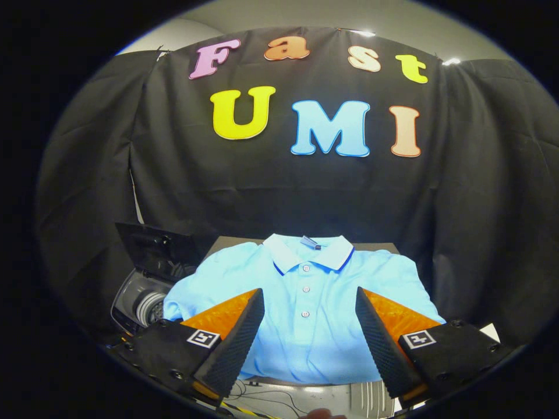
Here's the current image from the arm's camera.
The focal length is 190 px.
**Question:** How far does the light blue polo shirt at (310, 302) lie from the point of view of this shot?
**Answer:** roughly 0.215 meters

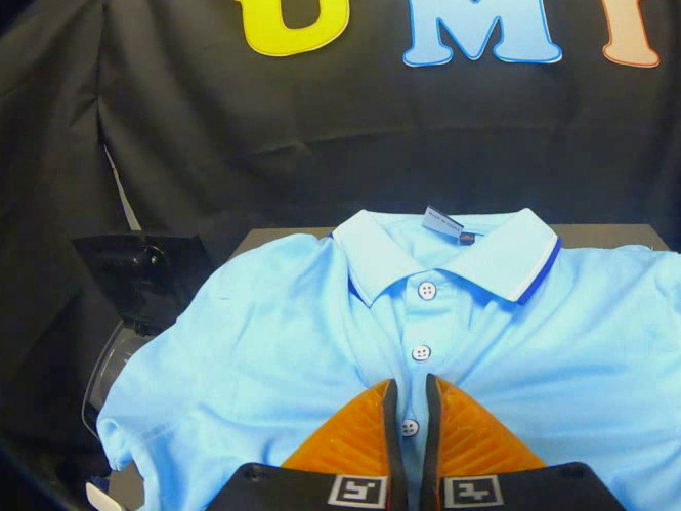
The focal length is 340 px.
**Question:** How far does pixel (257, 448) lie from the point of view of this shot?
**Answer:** roughly 0.123 meters

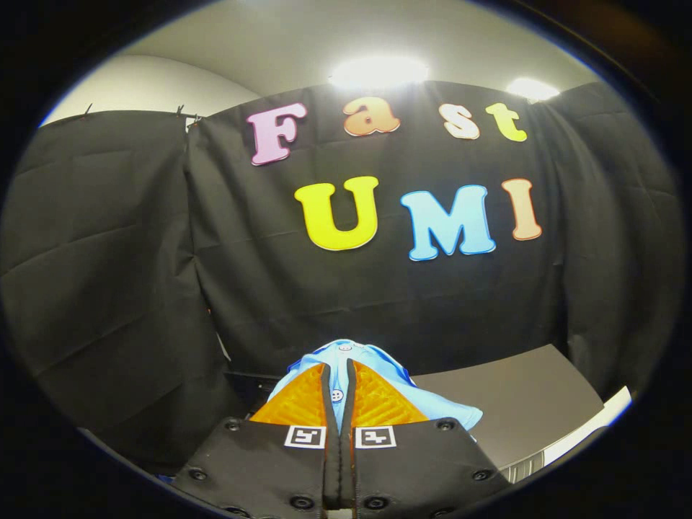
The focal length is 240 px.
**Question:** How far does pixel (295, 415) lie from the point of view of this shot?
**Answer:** roughly 0.075 meters

